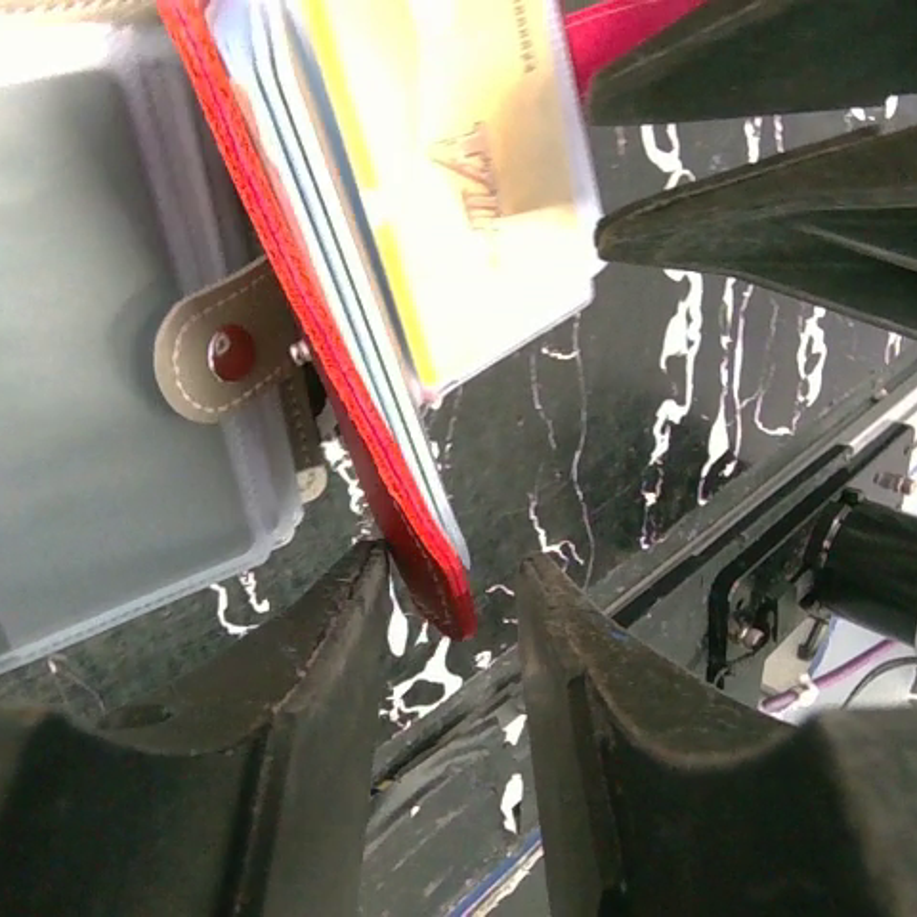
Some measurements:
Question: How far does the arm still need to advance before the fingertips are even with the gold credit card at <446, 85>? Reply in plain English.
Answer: Depth-wise, along the approach, the gold credit card at <446, 85> lies in front of the fingers by 3.2 in.

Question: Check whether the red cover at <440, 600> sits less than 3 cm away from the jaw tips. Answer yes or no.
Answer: yes

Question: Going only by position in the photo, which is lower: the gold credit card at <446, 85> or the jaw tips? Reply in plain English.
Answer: The jaw tips are lower in the photo.

